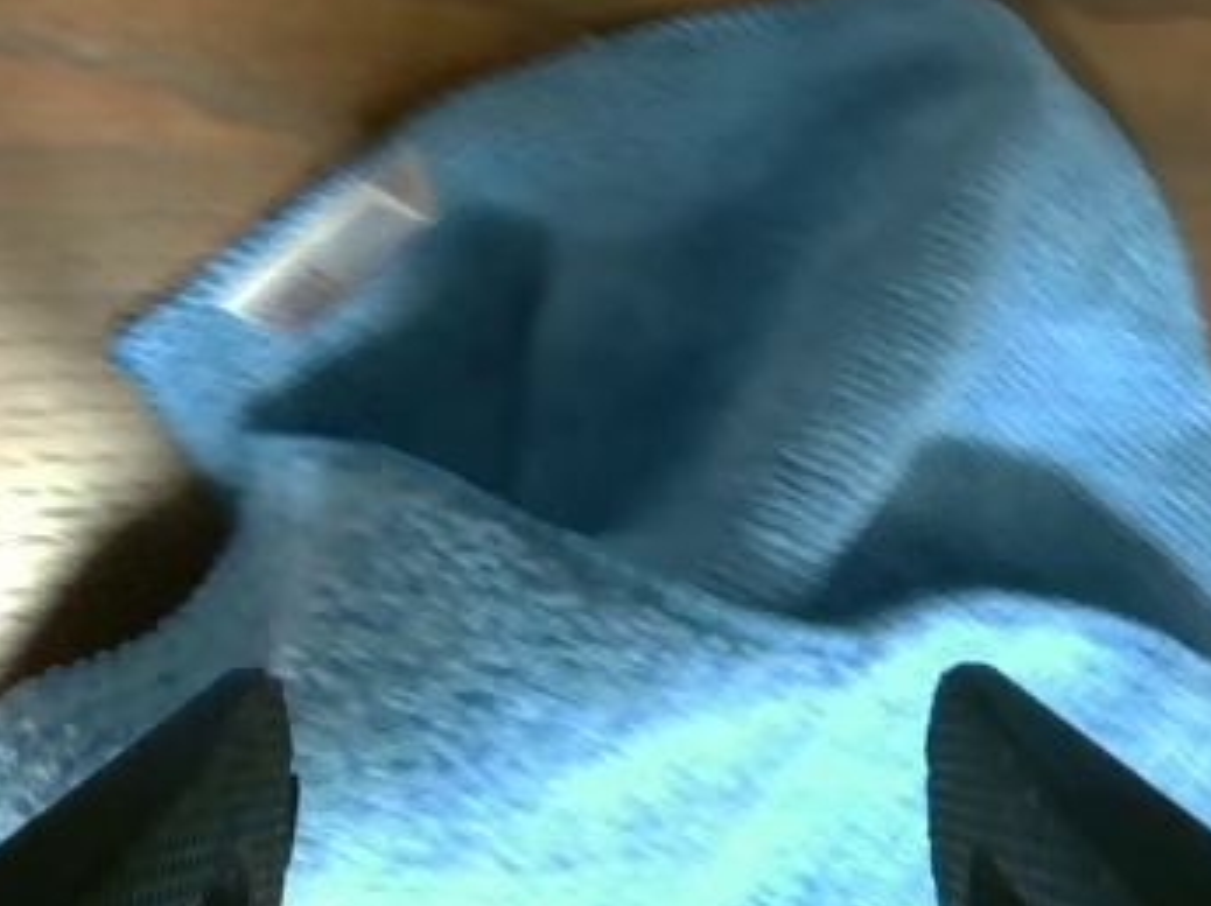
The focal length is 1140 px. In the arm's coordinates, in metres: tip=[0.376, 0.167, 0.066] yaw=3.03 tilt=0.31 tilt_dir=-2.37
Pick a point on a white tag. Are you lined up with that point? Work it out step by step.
White tag: at (337, 253)
Going straight down, the gripper lands at: (536, 597)
Gap right in the picture ≈ -0.021 m
Gap up in the picture ≈ 0.035 m
Picture right, in the arm's axes = (cos(yaw), sin(yaw)) = (cos(3.03), sin(3.03)) = (-0.994, 0.111)
Picture up, in the arm's axes = (-sin(yaw), cos(yaw)) = (-0.111, -0.994)
Move = gap right × picture right + gap up × picture up = -0.021 × (-0.994, 0.111) + 0.035 × (-0.111, -0.994) = (0.017, -0.037) m
New position = tip + move = (0.376, 0.167) + (0.017, -0.037) = (0.393, 0.130) m
Distance to move = √(0.017² + (-0.037)²) = 0.041 m
Lined up (within 0.02 m)? 0.041 ≥ 0.02, so no
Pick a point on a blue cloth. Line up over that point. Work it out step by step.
Blue cloth: at (841, 257)
Going straight down, the gripper lands at: (536, 597)
Gap right in the picture ≈ 0.044 m
Gap up in the picture ≈ 0.035 m
Picture right, in the arm's axes = (cos(yaw), sin(yaw)) = (cos(3.03), sin(3.03)) = (-0.994, 0.111)
Picture up, in the arm's axes = (-sin(yaw), cos(yaw)) = (-0.111, -0.994)
Move = gap right × picture right + gap up × picture up = 0.044 × (-0.994, 0.111) + 0.035 × (-0.111, -0.994) = (-0.048, -0.030) m
New position = tip + move = (0.376, 0.167) + (-0.048, -0.030) = (0.328, 0.137) m
Distance to move = √((-0.048)² + (-0.030)²) = 0.057 m
Lined up before the move (within 0.02 m)? 0.057 ≥ 0.02, so no
